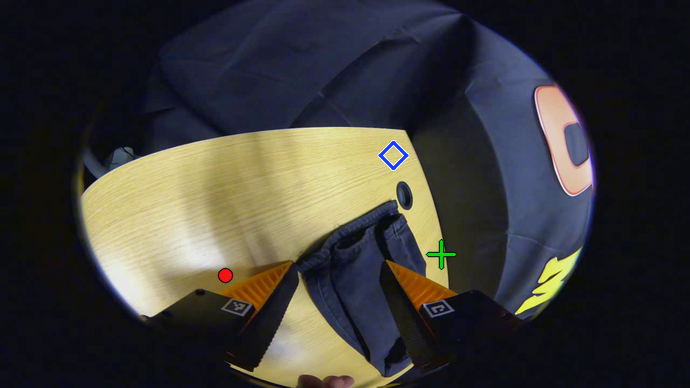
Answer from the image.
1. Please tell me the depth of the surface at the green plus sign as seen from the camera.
0.390 m, roughly.
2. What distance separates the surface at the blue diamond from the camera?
Close to 0.318 m.
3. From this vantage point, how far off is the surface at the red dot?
Somewhere near 0.100 m.
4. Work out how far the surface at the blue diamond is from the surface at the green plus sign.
Somewhere around 0.323 m.
